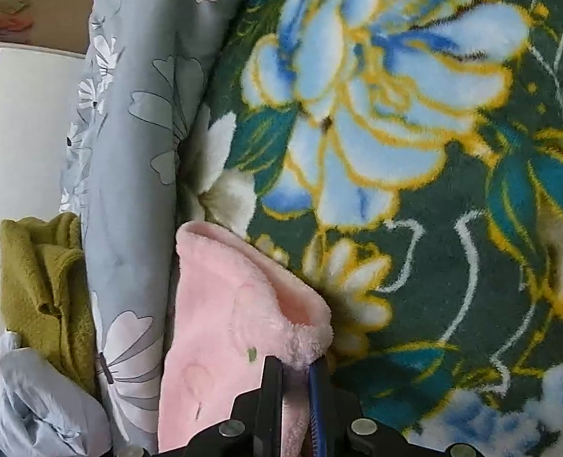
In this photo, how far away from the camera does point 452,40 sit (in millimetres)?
114

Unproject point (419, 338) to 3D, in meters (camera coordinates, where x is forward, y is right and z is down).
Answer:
(0.118, 0.056, 0.043)

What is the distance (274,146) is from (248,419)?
15.9 cm

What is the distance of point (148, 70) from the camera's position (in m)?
0.231

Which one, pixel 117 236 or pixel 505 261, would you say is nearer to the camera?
pixel 505 261

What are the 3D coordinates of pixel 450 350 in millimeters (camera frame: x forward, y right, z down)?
(107, 66, 45)

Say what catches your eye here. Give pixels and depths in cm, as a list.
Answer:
- grey-blue flowered quilt (134, 193): 24.6 cm
- dark green floral blanket (478, 257): 10.4 cm

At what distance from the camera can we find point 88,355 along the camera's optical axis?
32.2 cm

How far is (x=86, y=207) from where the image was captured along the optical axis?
0.387 m

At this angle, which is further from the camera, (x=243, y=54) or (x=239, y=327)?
(x=243, y=54)

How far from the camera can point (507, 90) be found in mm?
97

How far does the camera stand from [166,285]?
277mm

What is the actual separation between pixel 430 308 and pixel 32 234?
490 mm

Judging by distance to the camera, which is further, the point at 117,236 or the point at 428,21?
the point at 117,236

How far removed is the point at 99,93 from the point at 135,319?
0.402 m

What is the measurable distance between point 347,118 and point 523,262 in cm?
10.7

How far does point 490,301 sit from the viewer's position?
0.323 ft

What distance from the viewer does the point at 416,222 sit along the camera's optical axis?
12.5 cm
